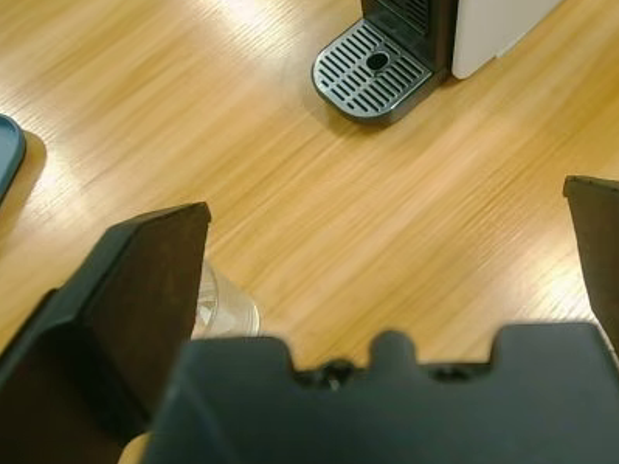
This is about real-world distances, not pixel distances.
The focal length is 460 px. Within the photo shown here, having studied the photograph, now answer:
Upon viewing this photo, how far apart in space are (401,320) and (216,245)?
15.3cm

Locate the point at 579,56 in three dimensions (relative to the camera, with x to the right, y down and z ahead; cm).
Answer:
(22.7, -14.9, 36.0)

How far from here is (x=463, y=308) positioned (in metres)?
0.312

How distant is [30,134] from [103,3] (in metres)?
0.149

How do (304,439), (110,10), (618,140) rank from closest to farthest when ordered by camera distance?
(304,439)
(618,140)
(110,10)

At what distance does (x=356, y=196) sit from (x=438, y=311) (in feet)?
0.360

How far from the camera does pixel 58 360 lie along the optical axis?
0.082 metres

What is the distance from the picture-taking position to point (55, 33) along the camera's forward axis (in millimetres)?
487

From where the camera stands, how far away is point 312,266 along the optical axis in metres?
0.348

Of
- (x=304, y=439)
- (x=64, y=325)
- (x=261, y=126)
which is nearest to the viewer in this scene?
(x=304, y=439)

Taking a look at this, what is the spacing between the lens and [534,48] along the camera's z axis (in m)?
0.371

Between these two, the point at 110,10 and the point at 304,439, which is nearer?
the point at 304,439

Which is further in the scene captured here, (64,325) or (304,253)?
(304,253)

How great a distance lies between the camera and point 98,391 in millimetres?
89

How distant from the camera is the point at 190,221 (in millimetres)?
121

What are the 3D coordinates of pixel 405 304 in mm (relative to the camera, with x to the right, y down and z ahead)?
(68, 52, 322)

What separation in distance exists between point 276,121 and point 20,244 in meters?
0.224

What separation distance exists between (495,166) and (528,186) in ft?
0.097

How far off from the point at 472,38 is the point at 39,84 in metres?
0.388

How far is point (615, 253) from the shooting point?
0.093 metres

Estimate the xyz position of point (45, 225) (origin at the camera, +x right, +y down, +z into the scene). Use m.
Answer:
(-0.208, -0.005, 0.409)

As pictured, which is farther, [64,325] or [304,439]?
[64,325]

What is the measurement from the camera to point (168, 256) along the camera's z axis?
110 millimetres
